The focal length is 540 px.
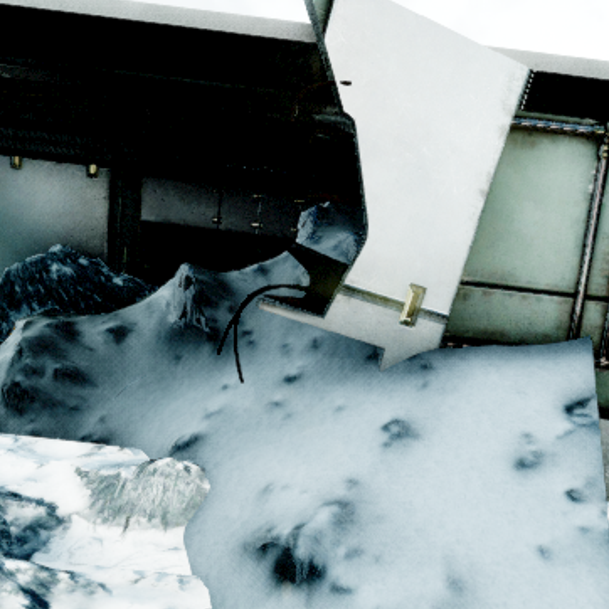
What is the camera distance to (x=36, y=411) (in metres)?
4.29

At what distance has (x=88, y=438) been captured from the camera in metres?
4.01

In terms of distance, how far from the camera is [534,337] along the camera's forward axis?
343 centimetres

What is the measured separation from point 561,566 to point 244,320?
10.3 feet

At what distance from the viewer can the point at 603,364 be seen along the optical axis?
11.1 feet

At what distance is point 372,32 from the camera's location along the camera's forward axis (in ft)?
10.6

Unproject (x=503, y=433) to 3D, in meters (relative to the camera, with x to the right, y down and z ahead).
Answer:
(1.06, 0.69, 2.71)

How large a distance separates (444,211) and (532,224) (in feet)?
1.90

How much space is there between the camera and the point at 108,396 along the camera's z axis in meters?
4.39

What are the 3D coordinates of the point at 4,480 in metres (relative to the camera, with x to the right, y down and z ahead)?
(-1.69, 1.02, 3.13)

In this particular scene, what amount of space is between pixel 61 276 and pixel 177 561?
4763 mm

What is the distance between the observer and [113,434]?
3.99 meters

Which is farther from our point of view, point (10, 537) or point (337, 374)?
point (337, 374)

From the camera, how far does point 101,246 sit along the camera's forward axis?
7.74 meters

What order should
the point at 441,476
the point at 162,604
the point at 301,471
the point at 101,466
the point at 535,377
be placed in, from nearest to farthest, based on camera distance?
the point at 162,604 → the point at 441,476 → the point at 301,471 → the point at 535,377 → the point at 101,466

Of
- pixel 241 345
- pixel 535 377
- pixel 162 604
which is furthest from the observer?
pixel 241 345

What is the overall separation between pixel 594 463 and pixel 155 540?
2.26 meters

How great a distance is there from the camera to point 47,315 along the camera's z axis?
18.0 ft

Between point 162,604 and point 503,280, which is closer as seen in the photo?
point 162,604

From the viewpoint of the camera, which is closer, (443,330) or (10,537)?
(10,537)

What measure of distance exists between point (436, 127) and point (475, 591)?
8.53 feet

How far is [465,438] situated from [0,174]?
7.41 meters

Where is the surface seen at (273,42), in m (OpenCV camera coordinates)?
(-0.21, -2.00, 4.55)
